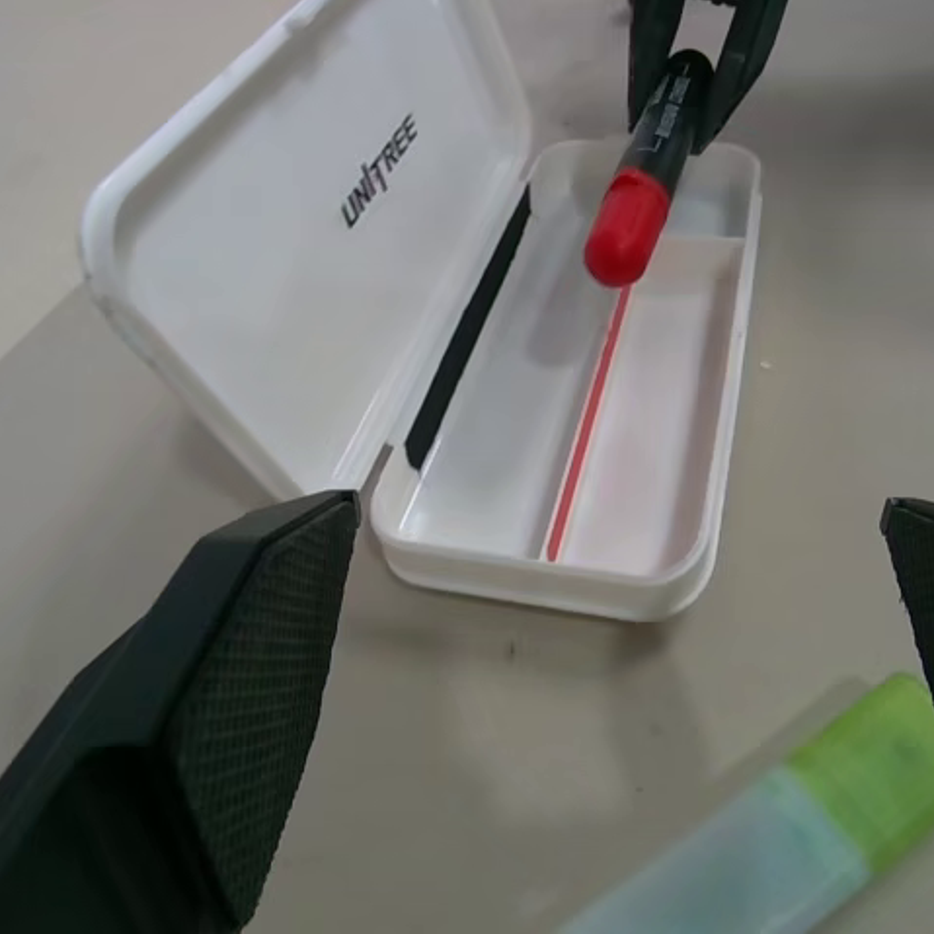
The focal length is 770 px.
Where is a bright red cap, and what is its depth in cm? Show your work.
Pixel: (632, 217)
Edges: (597, 218), (655, 241)
Apparent span = √((655 - 597)² + (241 - 218)²) = 62 px
Actual span ≈ 1.6 cm
Depth = focal length × actual span / apparent span = 770 × 1.6 / 62 = 19.9 cm
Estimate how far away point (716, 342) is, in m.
0.255
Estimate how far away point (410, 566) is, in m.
0.198
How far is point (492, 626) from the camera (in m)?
0.194
